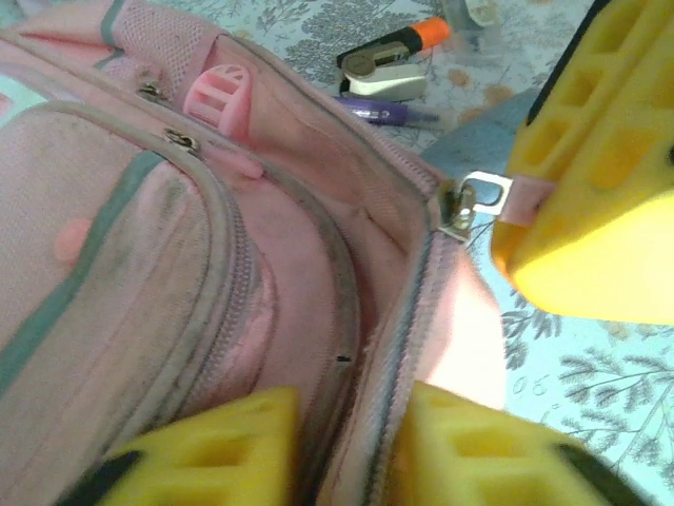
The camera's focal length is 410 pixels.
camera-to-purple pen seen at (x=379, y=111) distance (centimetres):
31
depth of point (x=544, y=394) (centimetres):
23
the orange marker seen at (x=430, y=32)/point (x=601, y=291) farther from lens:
orange marker seen at (x=430, y=32)
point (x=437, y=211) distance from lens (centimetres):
8
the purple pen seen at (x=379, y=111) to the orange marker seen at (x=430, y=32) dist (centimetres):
11
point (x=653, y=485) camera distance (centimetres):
21
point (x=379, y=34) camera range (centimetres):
37
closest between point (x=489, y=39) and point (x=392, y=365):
point (x=392, y=365)
